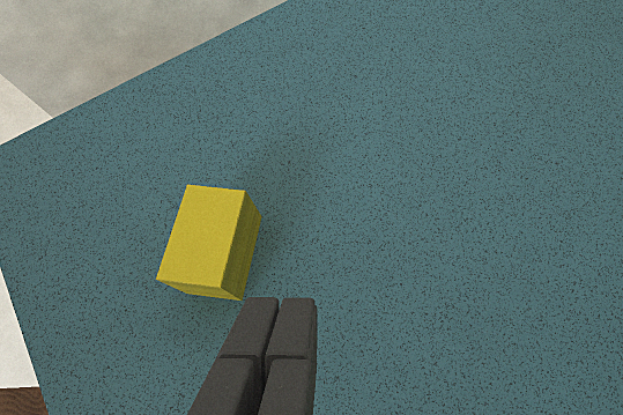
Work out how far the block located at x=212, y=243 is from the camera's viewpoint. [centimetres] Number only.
25.3
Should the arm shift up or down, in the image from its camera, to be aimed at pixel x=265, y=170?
up
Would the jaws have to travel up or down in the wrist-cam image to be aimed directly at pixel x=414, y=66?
up
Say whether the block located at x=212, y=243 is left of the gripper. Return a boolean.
True
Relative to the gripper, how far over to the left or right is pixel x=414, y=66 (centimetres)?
right: 9.2
